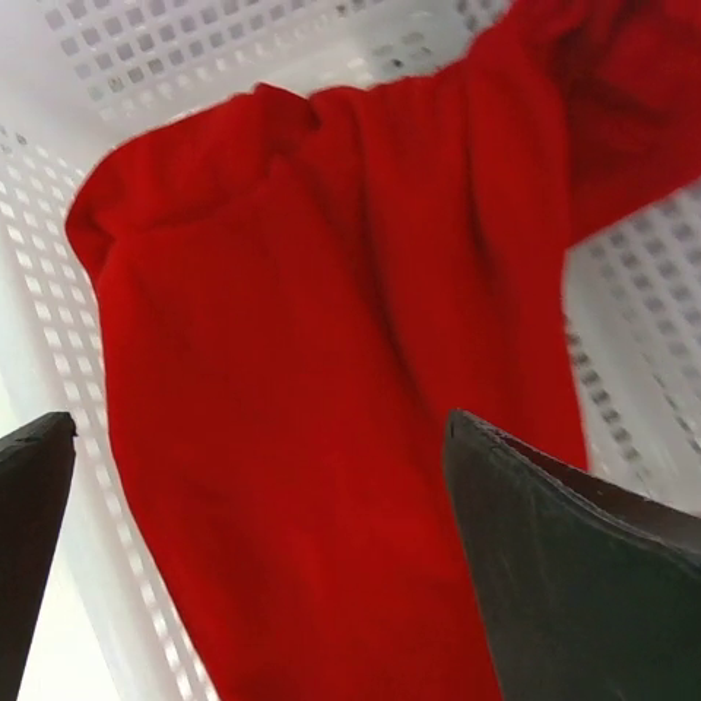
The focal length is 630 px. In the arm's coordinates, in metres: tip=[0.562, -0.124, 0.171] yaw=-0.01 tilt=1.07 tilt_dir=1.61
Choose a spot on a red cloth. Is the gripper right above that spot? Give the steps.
Red cloth: pixel (322, 237)
Where the gripper would land: (279, 442)
Offset right in the image ≈ 0.017 m
Offset up in the image ≈ 0.077 m
Image right, in the arm's axes = (cos(yaw), sin(yaw)) = (cos(-0.01), sin(-0.01)) = (1.000, -0.010)
Image up, in the arm's axes = (-sin(yaw), cos(yaw)) = (0.010, 1.000)
Move = offset right × image right + offset up × image up = 0.017 × (1.000, -0.010) + 0.077 × (0.010, 1.000) = (0.018, 0.077) m
Target = tip + move = (0.562, -0.124) + (0.018, 0.077) = (0.580, -0.047) m
Distance to move = √(0.018² + 0.077²) = 0.079 m
Lined up (within 0.02 m)? 0.079 ≥ 0.02, so no
